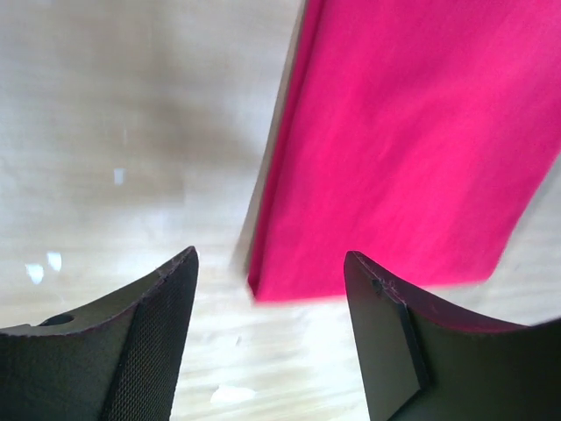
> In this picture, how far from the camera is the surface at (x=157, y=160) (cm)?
about 15.6 cm
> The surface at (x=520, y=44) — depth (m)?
about 0.195 m
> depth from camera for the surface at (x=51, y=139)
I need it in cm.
about 13.6 cm
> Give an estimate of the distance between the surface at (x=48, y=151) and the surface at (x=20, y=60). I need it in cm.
about 3.3 cm
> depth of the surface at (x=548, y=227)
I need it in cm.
about 31.7 cm
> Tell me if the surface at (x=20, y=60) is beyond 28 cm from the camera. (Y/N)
N
